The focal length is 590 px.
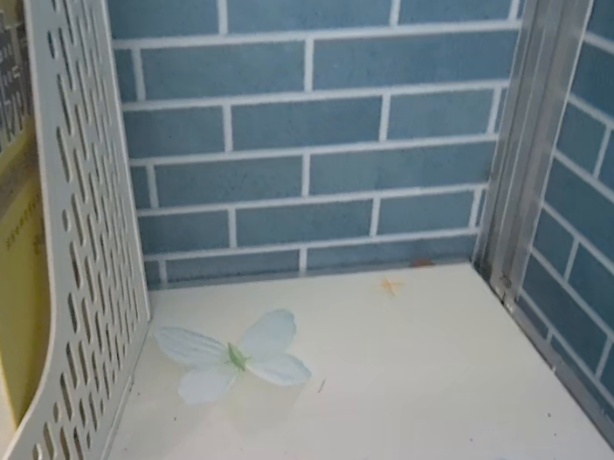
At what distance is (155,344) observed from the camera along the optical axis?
1.374ft

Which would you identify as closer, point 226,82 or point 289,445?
point 289,445

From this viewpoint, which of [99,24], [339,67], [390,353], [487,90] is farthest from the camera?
[487,90]

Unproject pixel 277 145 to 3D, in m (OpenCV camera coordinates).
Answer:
(-0.026, -0.061, 0.484)

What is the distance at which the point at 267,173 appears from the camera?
1.616 ft

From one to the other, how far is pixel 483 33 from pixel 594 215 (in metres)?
0.153

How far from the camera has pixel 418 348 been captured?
0.431 metres

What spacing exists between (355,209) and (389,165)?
0.147ft

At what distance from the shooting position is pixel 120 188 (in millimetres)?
365

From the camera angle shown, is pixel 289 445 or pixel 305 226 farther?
pixel 305 226

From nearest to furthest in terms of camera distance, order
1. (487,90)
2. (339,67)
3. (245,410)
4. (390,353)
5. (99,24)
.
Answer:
(99,24), (245,410), (390,353), (339,67), (487,90)

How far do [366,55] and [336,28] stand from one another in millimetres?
31

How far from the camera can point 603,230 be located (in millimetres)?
456

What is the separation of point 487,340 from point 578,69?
0.198 m

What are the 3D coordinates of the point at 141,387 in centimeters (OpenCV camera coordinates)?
(-11.2, 9.9, 38.0)

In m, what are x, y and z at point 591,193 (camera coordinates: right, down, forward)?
(0.208, -0.023, 0.464)

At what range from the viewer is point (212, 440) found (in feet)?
1.130

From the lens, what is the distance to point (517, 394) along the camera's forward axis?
1.307 feet

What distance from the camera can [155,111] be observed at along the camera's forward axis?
1.474 feet

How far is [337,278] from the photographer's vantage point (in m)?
0.502

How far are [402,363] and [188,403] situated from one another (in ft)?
0.497

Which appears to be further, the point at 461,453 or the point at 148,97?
the point at 148,97

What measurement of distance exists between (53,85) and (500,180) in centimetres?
38.6
